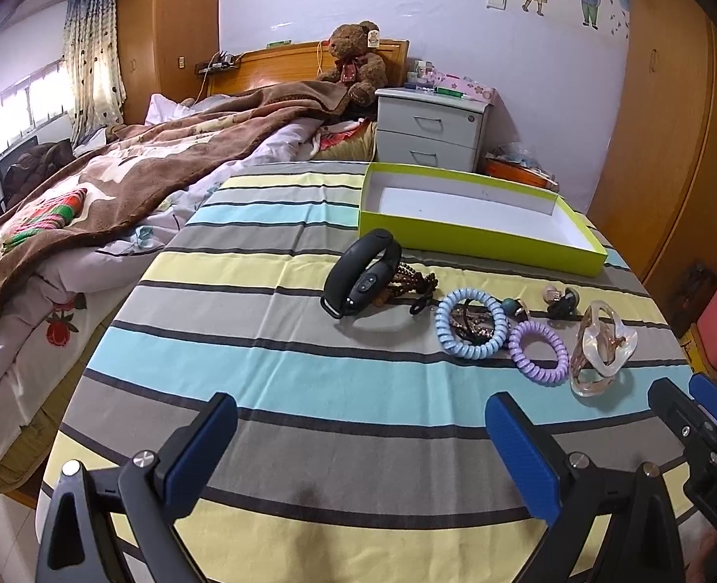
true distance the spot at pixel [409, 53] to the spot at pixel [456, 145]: 702 mm
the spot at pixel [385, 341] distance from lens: 200 mm
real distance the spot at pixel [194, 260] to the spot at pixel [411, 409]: 235 mm
